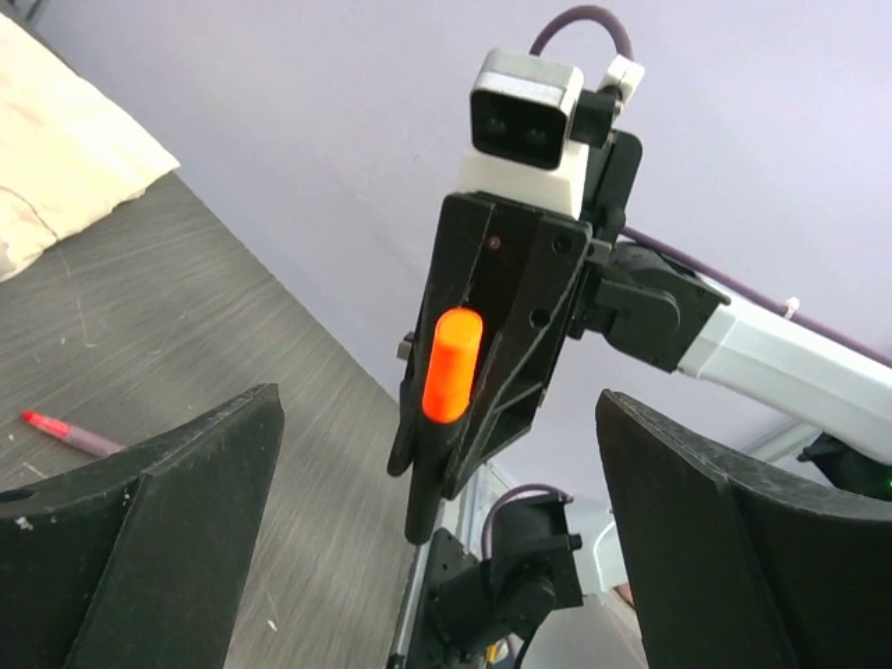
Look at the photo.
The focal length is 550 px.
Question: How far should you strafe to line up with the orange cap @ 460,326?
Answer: Right 7 millimetres

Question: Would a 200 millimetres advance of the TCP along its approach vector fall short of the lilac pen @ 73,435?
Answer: Nope

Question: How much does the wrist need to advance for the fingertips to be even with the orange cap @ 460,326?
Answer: Approx. 38 millimetres

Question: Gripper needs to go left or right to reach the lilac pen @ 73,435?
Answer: Left

